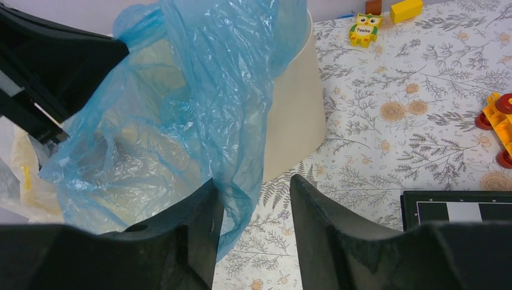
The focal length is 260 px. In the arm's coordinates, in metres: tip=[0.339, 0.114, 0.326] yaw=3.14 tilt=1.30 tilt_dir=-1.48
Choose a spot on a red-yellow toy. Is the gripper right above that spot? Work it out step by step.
Red-yellow toy: pixel (497, 121)
Spot straight below the gripper: (257, 180)
Offset right in the image: about 0.266 m
Offset up in the image: about 0.141 m
Image right, in the arm's axes = (cos(yaw), sin(yaw)) = (cos(3.14), sin(3.14)) = (-1.000, 0.002)
Image up, in the arm's axes = (-sin(yaw), cos(yaw)) = (-0.002, -1.000)
Move = offset right * image right + offset up * image up = 0.266 * (-1.000, 0.002) + 0.141 * (-0.002, -1.000) = (-0.266, -0.140) m
Target = tip + move = (0.339, 0.114) + (-0.266, -0.140) = (0.073, -0.026) m
Distance to move = sqrt((-0.266)^2 + (-0.140)^2) = 0.301 m
Lined up (within 0.02 m)? 0.301 >= 0.02, so no
